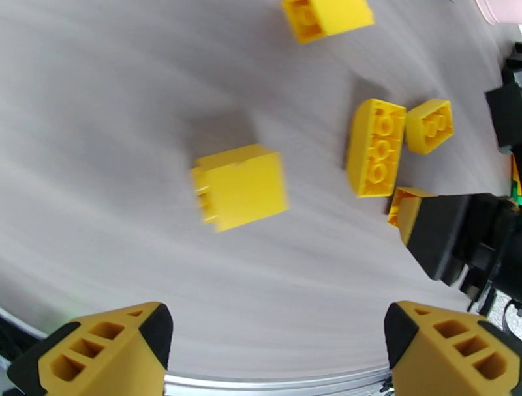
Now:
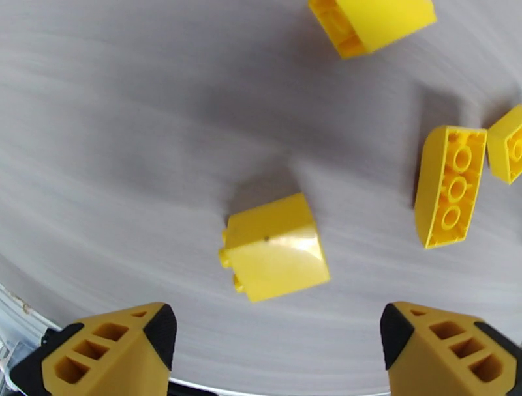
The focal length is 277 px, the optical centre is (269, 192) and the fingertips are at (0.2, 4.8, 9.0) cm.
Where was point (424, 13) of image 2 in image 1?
[366, 17]
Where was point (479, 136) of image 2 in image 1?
[399, 110]
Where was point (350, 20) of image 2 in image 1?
[318, 11]
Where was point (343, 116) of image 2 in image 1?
[294, 87]
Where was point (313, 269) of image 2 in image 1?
[274, 198]
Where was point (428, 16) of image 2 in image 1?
[368, 20]
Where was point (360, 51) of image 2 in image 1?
[318, 36]
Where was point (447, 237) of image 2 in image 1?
[375, 190]
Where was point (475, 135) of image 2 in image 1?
[395, 108]
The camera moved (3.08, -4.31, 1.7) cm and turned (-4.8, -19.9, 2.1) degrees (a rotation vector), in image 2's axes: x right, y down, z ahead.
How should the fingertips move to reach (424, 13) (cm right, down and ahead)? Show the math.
Same point in image 1: (366, 17)
Lens distortion: too large to triangulate
Depth ≈ 7.4 cm
Right of the camera ≈ 6.1 cm
Down from the camera ≈ -7.0 cm
From the fingertips = (right, down, depth) − fingertips = (6.1, -7.0, 7.4) − (0.2, 4.8, 9.0) = (5.9, -11.8, -1.6) cm
If I closed now, would that point be between the fingertips? no
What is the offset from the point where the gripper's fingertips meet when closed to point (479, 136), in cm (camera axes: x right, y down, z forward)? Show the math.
Same point in image 1: (399, 110)
Lens distortion: small
Corrected for the turn = (399, 110) rotated by (4.8, 19.9, -2.1) degrees = (550, 48)
Shift in y = 48 − 136 = -88 px
Pixels from centre = 48 − 192 = -144 px
Depth = (focal length × move down − pixels from centre × move ahead) / shift = (277 × (-4.31) − (-144) × 1.7) / (-88) = (-1193.87 − (-244.8)) / (-88) = -949.07 / (-88) = 10.8 cm
Right of the camera ≈ 11.0 cm
Down from the camera ≈ -2.9 cm
From the fingertips = (right, down, depth) − fingertips = (11.0, -2.9, 10.8) − (0.2, 4.8, 9.0) = (10.8, -7.7, 1.8) cm
If I closed now, would that point be between the fingertips? no
